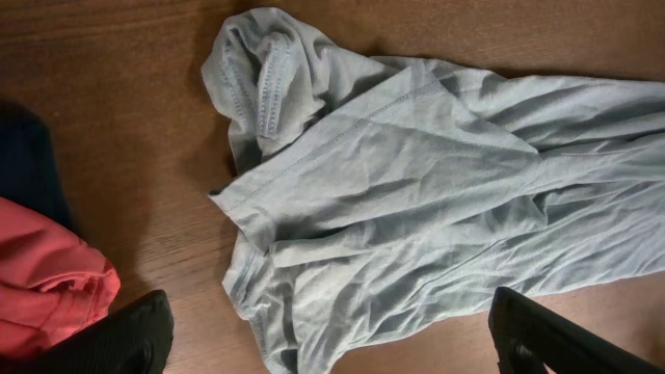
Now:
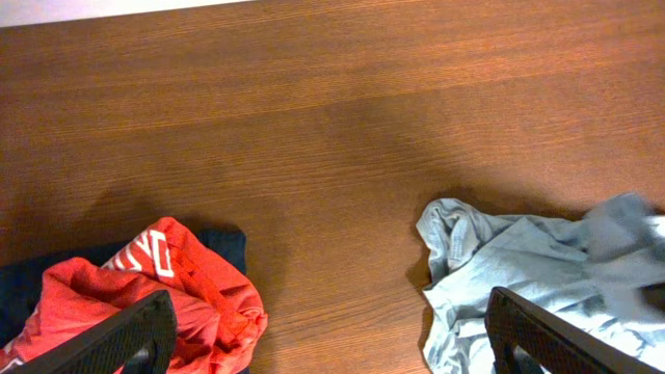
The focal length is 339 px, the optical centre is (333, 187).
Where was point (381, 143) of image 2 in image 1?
out of view
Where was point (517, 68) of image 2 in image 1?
out of view
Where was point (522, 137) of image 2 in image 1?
out of view
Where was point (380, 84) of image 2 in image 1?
out of view
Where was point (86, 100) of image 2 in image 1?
out of view
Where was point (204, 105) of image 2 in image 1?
out of view
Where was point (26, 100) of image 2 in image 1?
out of view
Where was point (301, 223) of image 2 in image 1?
[162, 93]
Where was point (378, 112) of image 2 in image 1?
out of view
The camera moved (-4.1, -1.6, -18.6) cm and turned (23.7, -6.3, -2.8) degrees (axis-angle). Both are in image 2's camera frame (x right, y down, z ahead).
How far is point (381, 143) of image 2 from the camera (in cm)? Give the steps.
In image 1: out of view, so can't triangulate
Depth ≈ 42.2 cm
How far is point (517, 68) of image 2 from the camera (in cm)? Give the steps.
In image 1: out of view, so can't triangulate
Depth ≈ 44.8 cm
